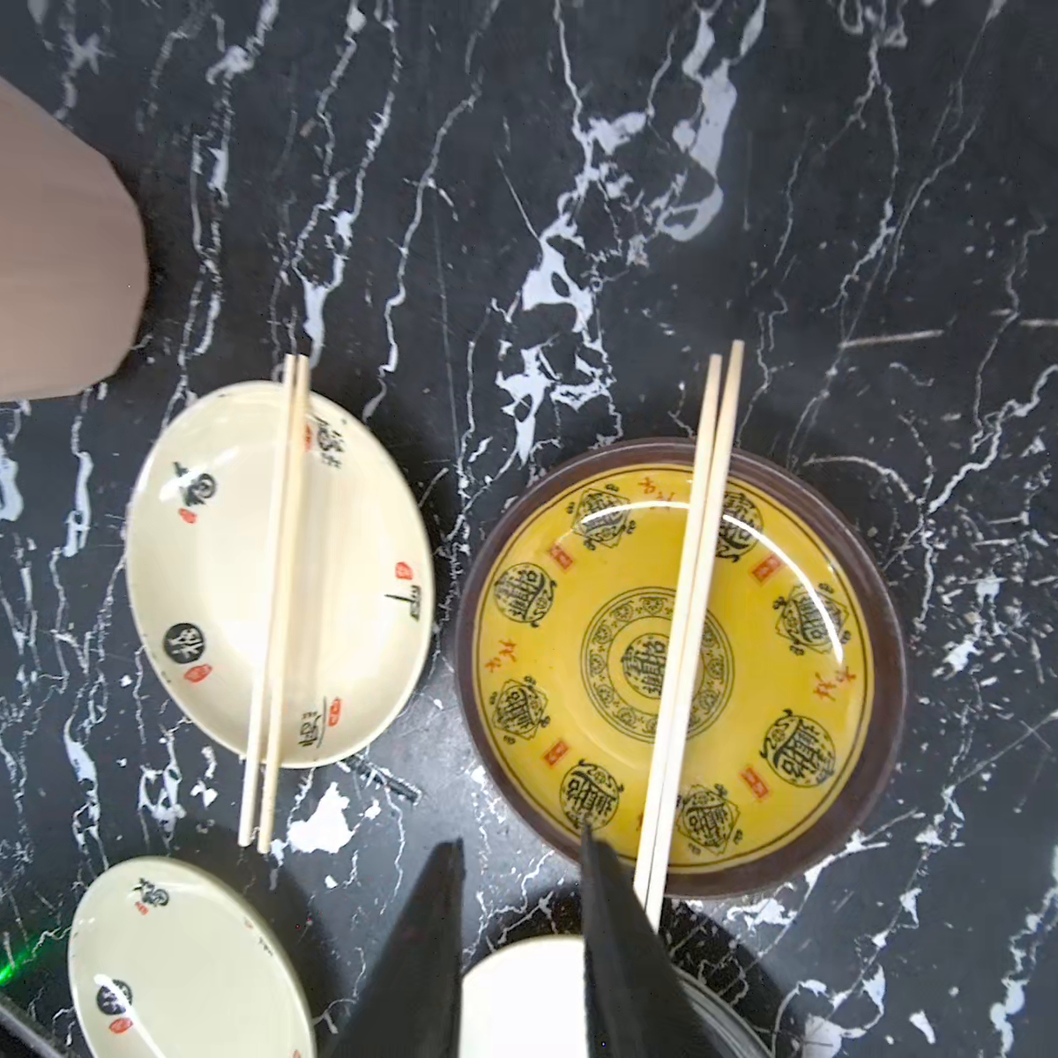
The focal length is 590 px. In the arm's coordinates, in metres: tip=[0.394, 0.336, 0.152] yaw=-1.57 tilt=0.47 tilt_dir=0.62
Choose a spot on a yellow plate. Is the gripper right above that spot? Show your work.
Yellow plate: pixel (784, 733)
Going straight down, the gripper lands at: (627, 654)
Gap right in the picture ≈ 0.054 m
Gap up in the picture ≈ -0.022 m
Picture right, in the arm's axes = (cos(yaw), sin(yaw)) = (cos(-1.57), sin(-1.57)) = (0.001, -1.000)
Picture up, in the arm's axes = (-sin(yaw), cos(yaw)) = (1.000, 0.001)
Move = gap right × picture right + gap up × picture up = 0.054 × (0.001, -1.000) + (-0.022) × (1.000, 0.001) = (-0.022, -0.054) m
New position = tip + move = (0.394, 0.336) + (-0.022, -0.054) = (0.372, 0.282) m
Distance to move = √((-0.022)² + (-0.054)²) = 0.058 m
Lined up (within 0.02 m)? 0.058 ≥ 0.02, so no
